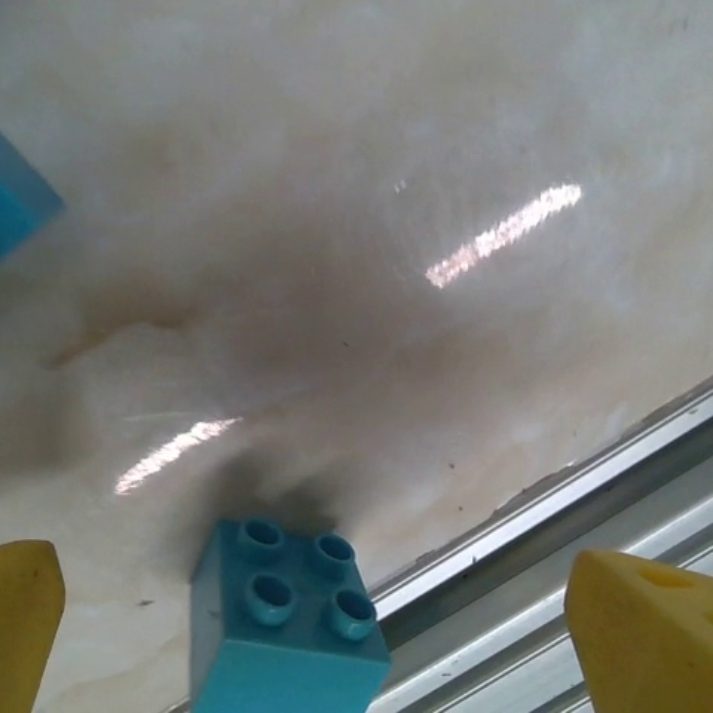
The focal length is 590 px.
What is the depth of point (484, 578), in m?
0.152
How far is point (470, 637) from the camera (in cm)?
15.2
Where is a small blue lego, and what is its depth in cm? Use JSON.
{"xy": [288, 624], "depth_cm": 10.3}
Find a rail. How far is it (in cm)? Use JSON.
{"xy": [617, 505], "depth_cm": 14.8}
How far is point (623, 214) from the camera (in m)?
0.113
